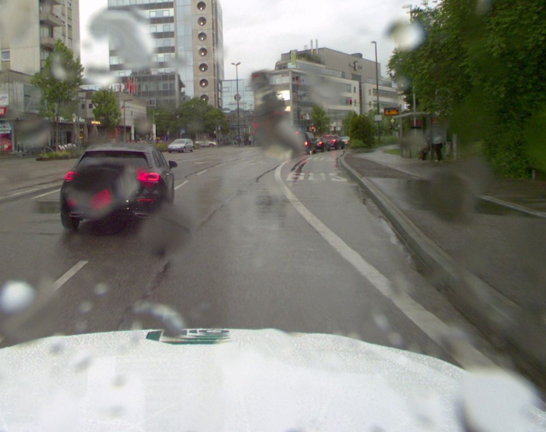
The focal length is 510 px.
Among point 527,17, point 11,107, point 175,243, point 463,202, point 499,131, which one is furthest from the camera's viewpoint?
point 11,107

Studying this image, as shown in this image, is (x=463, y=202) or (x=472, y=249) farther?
(x=463, y=202)

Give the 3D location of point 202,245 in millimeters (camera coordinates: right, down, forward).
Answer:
(-1068, 399, 7383)

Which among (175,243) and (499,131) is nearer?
(175,243)

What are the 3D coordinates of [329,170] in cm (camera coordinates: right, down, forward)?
(237, -216, 2442)

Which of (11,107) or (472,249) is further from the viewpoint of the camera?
(11,107)

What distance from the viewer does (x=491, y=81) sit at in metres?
17.9

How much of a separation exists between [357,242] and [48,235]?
178 inches

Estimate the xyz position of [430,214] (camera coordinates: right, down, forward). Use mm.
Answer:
(2687, -97, 9894)

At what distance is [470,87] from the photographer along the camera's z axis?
20.6 metres

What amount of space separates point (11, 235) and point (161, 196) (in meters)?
2.38

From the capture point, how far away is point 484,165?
20720 millimetres

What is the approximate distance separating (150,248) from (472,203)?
7.43 metres

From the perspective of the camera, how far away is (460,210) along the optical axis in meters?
10.7

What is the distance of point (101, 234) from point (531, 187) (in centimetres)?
1289

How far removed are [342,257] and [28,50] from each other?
63531 mm

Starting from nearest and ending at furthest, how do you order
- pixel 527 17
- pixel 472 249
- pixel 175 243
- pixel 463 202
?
pixel 472 249, pixel 175 243, pixel 463 202, pixel 527 17

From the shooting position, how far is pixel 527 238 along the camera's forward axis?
7.83 metres

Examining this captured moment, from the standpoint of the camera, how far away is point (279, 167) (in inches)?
1031

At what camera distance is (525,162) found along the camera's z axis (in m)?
18.1

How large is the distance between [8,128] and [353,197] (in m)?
41.1

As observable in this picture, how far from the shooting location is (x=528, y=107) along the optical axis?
18.1 metres

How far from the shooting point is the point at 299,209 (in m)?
11.2
